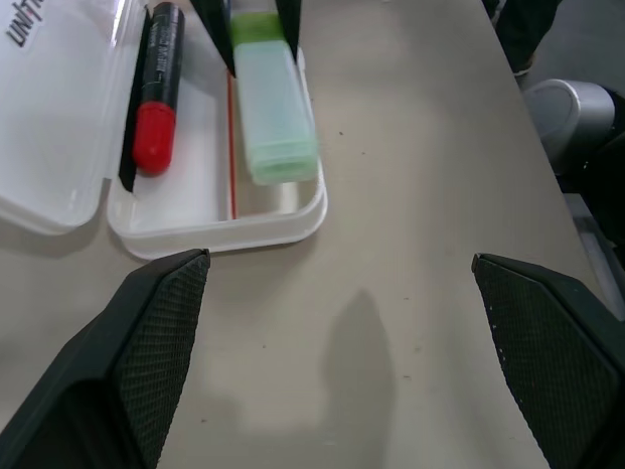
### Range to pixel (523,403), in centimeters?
Depth: 7.8 cm.

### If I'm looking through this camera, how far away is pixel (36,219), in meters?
I'd estimate 0.135 m.

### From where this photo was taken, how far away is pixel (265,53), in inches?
Approximately 6.7 in.

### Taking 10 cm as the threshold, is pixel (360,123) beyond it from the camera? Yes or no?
Yes.

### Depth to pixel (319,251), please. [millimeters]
Pixel (319,251) sits about 160 mm away.

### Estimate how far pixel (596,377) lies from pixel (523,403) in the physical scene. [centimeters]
roughly 2.2 cm

